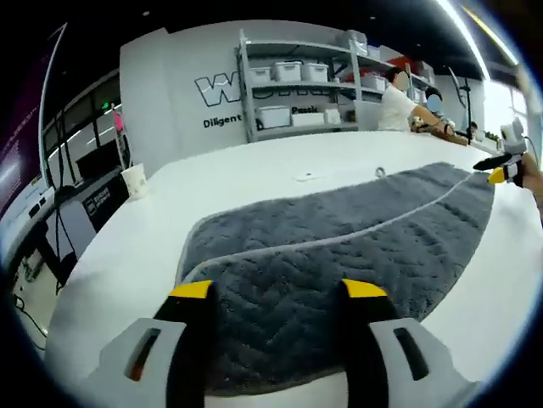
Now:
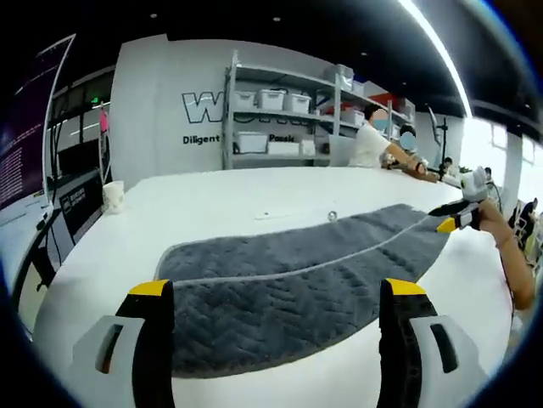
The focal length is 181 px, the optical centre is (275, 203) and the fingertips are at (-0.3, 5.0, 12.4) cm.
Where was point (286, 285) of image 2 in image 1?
[355, 249]
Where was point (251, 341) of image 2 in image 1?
[324, 333]
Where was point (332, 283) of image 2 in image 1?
[406, 242]
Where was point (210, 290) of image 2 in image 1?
[257, 266]
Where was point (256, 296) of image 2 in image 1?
[321, 267]
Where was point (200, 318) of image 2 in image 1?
[248, 308]
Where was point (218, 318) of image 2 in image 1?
[273, 305]
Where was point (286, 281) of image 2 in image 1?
[353, 244]
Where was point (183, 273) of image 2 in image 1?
[219, 248]
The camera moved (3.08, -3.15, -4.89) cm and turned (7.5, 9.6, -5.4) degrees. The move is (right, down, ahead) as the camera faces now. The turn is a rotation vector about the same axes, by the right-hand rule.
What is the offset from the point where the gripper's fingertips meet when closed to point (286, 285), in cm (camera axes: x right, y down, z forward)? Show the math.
Match in image 1: (355, 249)
Lens distortion: too large to triangulate
Depth ≈ 20.9 cm
Right of the camera ≈ 1.4 cm
Down from the camera ≈ 10.1 cm
Offset = (right, down, depth) - fingertips = (1.4, 10.1, 20.9) - (-0.3, 5.0, 12.4) = (1.7, 5.1, 8.5) cm
Between the fingers? no
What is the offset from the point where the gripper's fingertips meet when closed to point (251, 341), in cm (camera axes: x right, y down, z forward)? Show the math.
Match in image 1: (324, 333)
Lens distortion: too large to triangulate
Depth ≈ 13.1 cm
Right of the camera ≈ -2.2 cm
Down from the camera ≈ 12.7 cm
Offset = (right, down, depth) - fingertips = (-2.2, 12.7, 13.1) - (-0.3, 5.0, 12.4) = (-1.9, 7.7, 0.7) cm
Between the fingers? no
